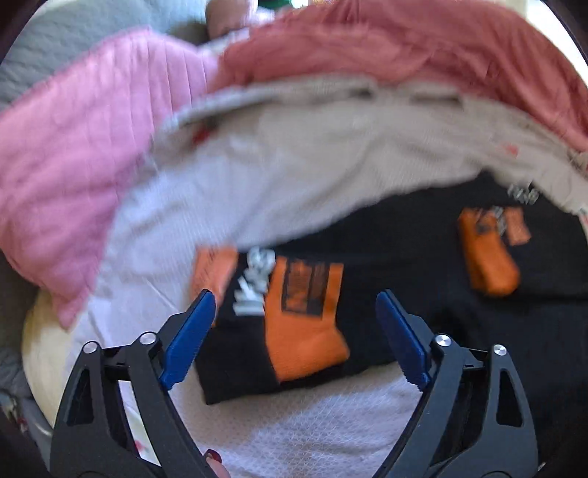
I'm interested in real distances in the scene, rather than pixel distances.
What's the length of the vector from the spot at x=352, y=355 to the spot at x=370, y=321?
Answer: 2.9 centimetres
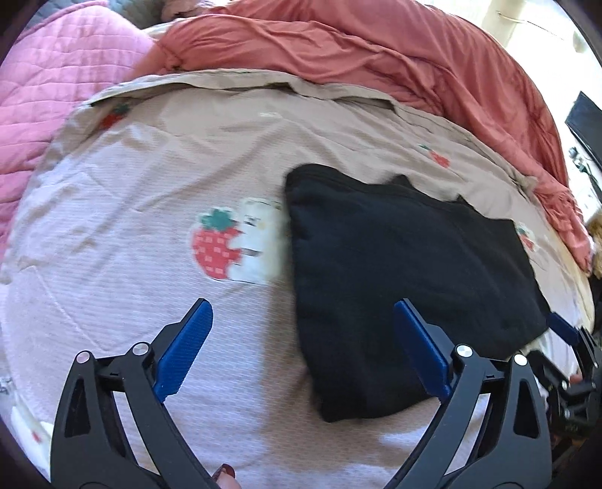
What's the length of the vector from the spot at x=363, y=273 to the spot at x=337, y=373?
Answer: 7.8 centimetres
